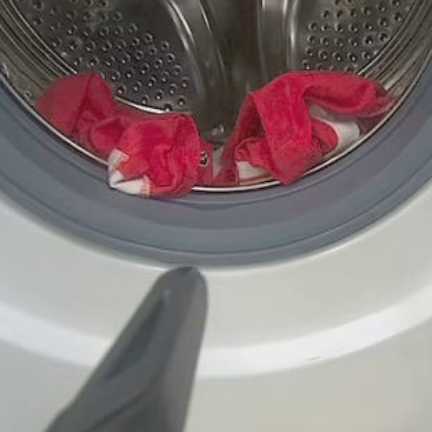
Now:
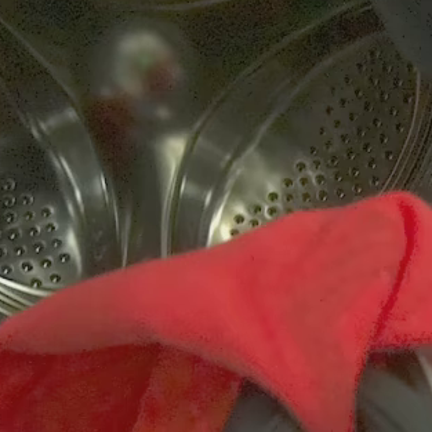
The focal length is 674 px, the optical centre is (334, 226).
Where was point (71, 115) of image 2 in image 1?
out of view
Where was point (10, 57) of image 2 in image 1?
out of view
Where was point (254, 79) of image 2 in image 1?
out of view
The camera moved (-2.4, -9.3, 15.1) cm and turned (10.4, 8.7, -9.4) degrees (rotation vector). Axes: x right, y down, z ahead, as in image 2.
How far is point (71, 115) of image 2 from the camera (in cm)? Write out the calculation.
Same point in image 1: out of view, so can't triangulate
Depth by eye ≈ 54.2 cm
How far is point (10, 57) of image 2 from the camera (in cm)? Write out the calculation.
Same point in image 1: out of view, so can't triangulate
Depth by eye ≈ 52.1 cm
